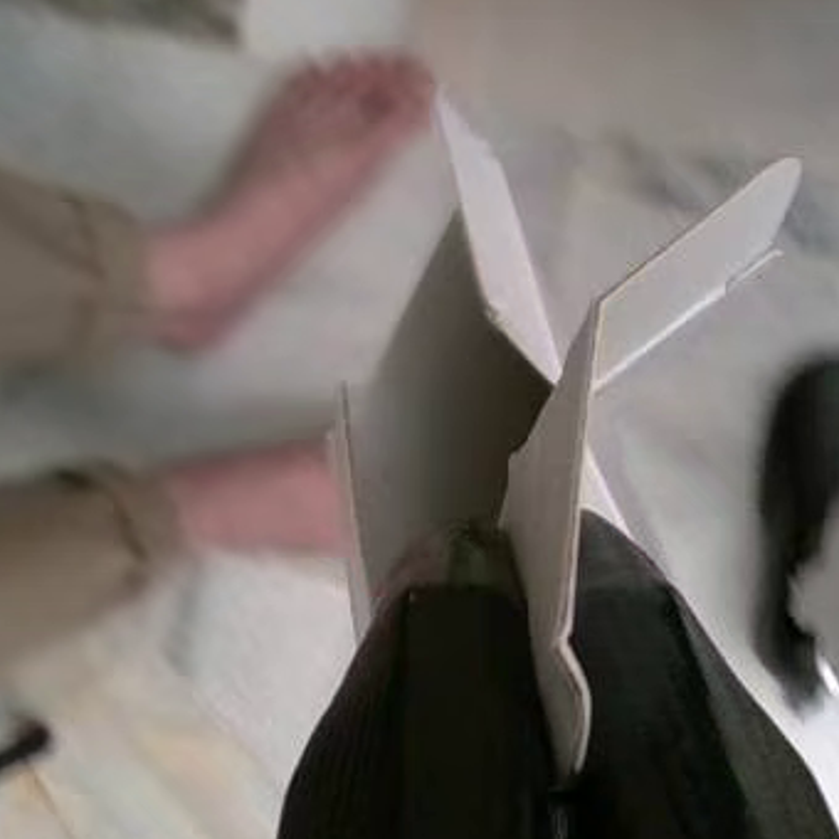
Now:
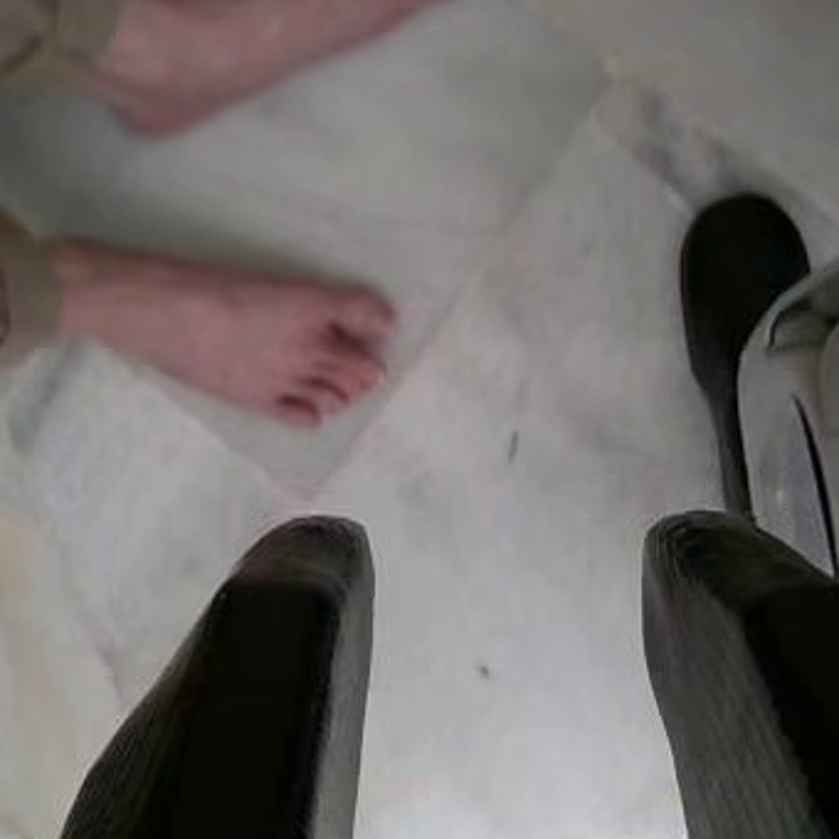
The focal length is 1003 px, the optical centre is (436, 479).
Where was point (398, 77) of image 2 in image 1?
[395, 215]
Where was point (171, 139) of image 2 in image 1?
[219, 346]
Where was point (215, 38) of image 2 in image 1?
[231, 243]
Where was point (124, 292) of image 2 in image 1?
[229, 490]
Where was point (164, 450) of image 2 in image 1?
[309, 622]
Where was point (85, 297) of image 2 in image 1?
[197, 507]
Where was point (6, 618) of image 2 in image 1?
[220, 834]
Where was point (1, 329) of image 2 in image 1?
[137, 561]
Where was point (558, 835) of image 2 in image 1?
out of view
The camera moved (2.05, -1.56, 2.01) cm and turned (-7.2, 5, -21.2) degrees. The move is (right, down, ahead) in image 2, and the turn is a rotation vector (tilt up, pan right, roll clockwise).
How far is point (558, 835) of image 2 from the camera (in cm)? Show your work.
In image 1: out of view, so can't triangulate
Estimated depth ≈ 64.9 cm
